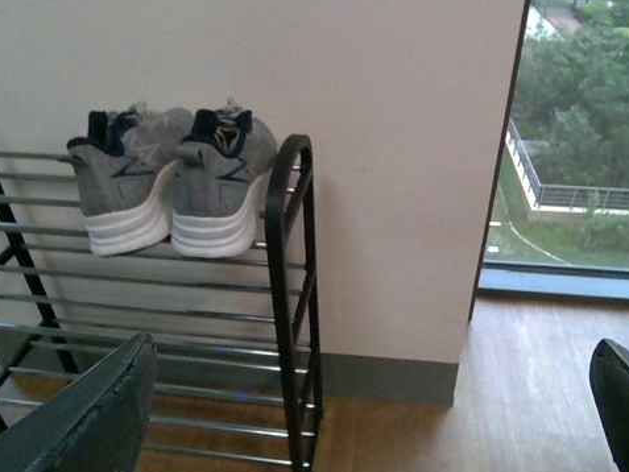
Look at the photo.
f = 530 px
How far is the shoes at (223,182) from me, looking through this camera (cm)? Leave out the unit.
50.7

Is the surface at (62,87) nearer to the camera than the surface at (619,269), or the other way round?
surface at (62,87)

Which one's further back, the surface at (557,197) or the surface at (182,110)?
surface at (557,197)

